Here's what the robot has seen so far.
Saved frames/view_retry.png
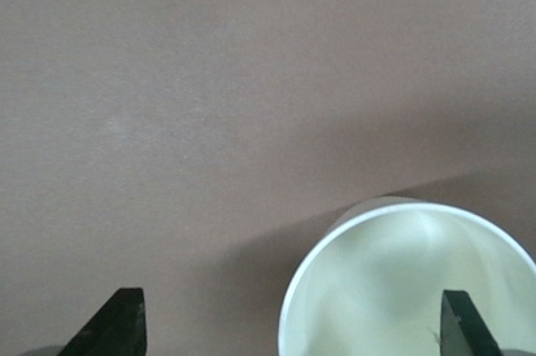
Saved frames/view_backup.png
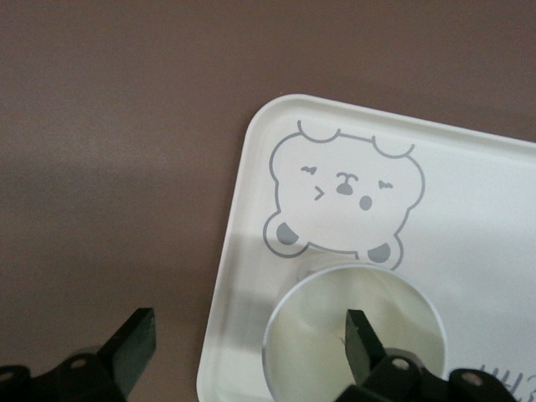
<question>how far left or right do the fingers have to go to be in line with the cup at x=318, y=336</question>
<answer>1.6 inches right</answer>
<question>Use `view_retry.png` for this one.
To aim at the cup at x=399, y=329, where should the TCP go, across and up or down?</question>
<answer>1.6 inches right, 1.0 inches down</answer>
